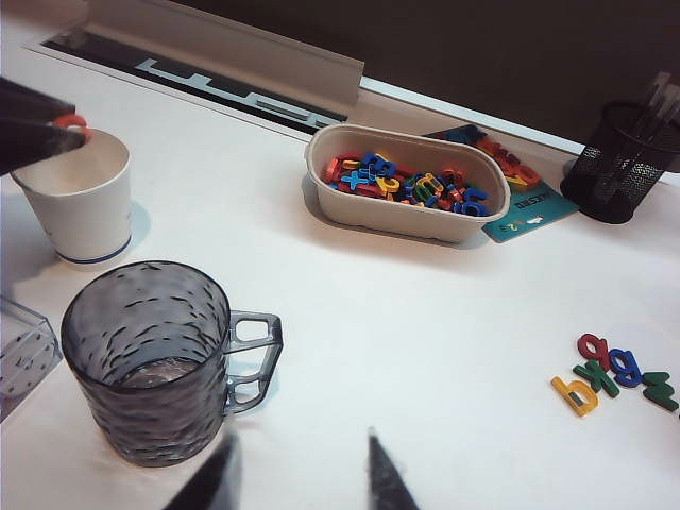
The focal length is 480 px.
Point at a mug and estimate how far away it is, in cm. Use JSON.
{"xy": [149, 356], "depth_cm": 31.0}
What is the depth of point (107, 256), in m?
0.360
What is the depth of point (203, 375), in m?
0.230
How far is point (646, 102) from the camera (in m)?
0.512
